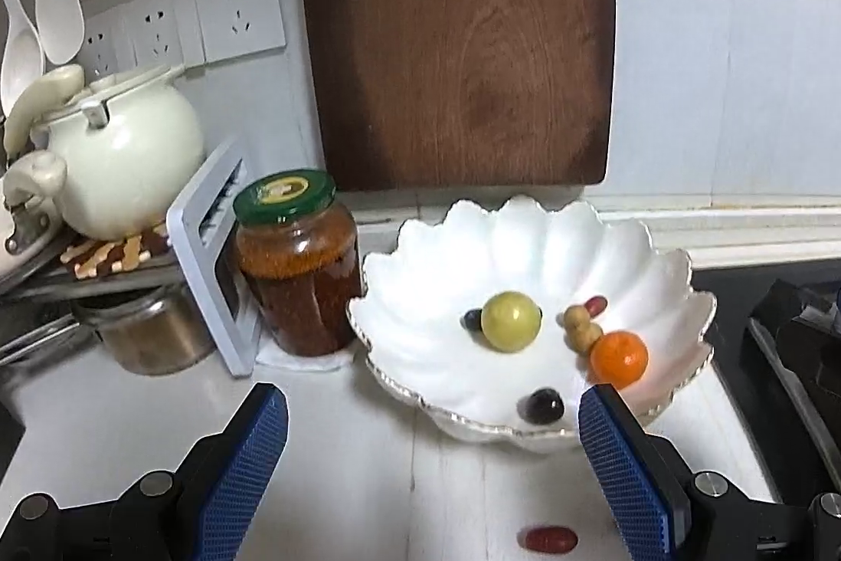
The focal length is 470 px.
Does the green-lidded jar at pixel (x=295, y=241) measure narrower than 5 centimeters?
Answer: No.
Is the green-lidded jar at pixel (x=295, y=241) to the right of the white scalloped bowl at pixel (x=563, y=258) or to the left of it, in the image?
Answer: Left.
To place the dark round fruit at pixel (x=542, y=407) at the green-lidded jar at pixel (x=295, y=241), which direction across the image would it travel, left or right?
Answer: Left.
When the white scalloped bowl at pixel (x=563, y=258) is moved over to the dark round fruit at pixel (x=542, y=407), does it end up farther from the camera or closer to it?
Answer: Closer.
